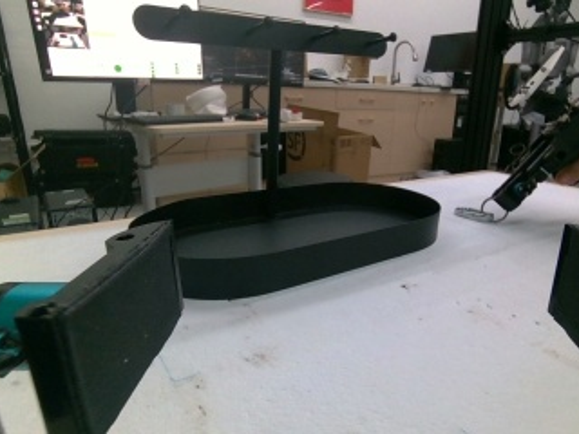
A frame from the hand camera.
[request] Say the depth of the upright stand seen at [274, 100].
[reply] 0.38 metres
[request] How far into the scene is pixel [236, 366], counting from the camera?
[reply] 0.21 metres
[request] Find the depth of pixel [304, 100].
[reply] 2.73 metres
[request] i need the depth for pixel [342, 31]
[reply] 0.38 metres
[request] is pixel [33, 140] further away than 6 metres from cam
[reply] Nope
